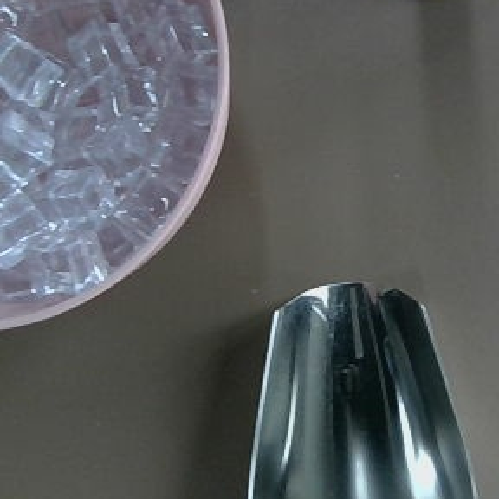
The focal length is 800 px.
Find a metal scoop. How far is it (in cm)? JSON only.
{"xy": [362, 491], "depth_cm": 35.2}
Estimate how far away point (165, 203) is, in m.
0.33
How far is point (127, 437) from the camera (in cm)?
38.9
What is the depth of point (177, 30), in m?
0.34
